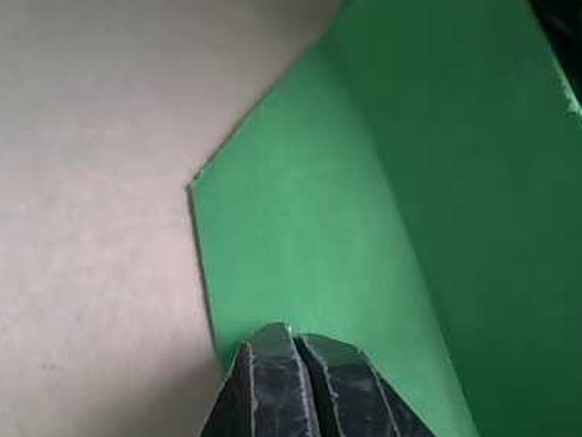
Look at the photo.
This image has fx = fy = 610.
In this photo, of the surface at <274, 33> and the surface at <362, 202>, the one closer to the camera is the surface at <362, 202>.
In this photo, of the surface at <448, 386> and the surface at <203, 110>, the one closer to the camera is the surface at <448, 386>.
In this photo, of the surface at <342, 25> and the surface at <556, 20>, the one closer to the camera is the surface at <556, 20>.
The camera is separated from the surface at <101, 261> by 0.11 metres.
